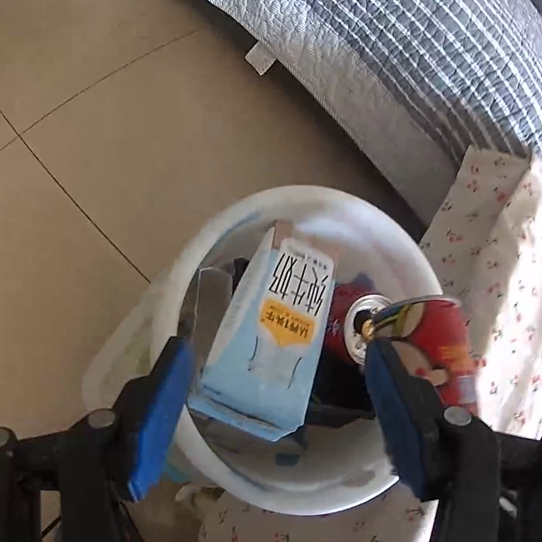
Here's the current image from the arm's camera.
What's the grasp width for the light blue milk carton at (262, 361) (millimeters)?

Around 50 mm across.

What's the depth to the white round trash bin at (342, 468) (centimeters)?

It's about 19.9 cm away.

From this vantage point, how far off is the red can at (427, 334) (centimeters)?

Roughly 16.4 cm from the viewpoint.

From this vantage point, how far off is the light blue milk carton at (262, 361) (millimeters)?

165 mm.

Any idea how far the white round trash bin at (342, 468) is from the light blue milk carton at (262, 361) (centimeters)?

Somewhere around 10.1 cm.

